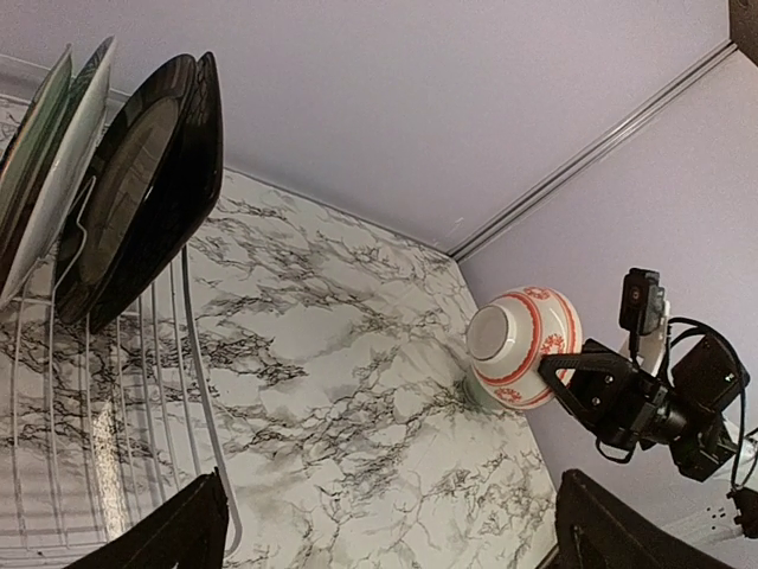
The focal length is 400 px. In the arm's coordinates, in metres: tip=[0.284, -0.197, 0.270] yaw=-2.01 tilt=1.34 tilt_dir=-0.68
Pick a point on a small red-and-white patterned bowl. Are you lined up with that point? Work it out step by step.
Small red-and-white patterned bowl: at (530, 323)
Where the gripper would land if lowered straight down: (151, 547)
Gap right in the picture: about 0.172 m
Gap up in the picture: about 0.175 m
Picture right, in the arm's axes = (cos(yaw), sin(yaw)) = (cos(-2.01), sin(-2.01)) = (-0.425, -0.905)
Picture up, in the arm's axes = (-sin(yaw), cos(yaw)) = (0.905, -0.425)
Move = gap right * picture right + gap up * picture up = 0.172 * (-0.425, -0.905) + 0.175 * (0.905, -0.425) = (0.085, -0.230) m
Target = tip + move = (0.284, -0.197) + (0.085, -0.230) = (0.369, -0.427) m
Length of the move = sqrt(0.085^2 + (-0.230)^2) = 0.245 m
Lined up (within 0.02 m)? 0.245 >= 0.02, so no
